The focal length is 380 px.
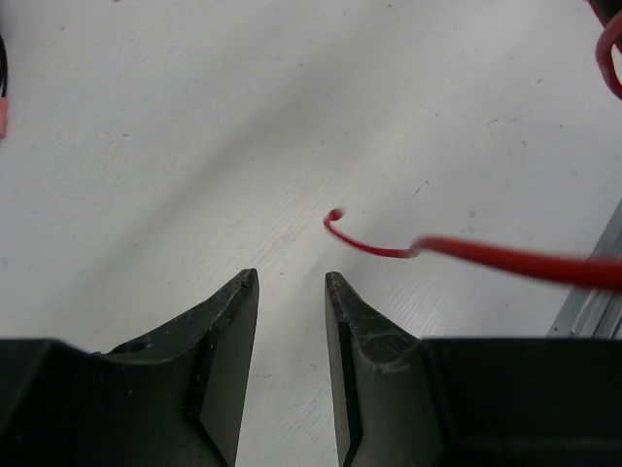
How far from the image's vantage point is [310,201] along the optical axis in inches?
12.63

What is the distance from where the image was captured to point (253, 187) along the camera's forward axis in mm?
317

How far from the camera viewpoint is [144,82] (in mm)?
332

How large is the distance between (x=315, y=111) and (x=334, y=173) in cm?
6.5

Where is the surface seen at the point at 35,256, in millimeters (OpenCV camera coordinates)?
(-193, 14, 271)

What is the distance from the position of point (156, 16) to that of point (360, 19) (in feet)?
0.667

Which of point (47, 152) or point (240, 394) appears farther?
point (47, 152)

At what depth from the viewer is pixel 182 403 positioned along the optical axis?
68 mm

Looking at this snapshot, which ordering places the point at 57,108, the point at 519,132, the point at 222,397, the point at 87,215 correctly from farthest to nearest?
the point at 519,132, the point at 57,108, the point at 87,215, the point at 222,397

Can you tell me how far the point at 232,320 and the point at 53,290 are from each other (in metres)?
0.220

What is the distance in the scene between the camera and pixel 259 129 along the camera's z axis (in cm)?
33.5

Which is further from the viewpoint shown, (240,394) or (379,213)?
(379,213)

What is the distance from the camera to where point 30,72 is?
31.6cm

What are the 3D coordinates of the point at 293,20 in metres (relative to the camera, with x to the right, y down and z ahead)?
(-0.011, -0.218, 0.383)

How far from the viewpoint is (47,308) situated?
26.1 cm

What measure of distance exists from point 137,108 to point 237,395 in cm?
28.4

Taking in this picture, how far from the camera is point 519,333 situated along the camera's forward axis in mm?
314
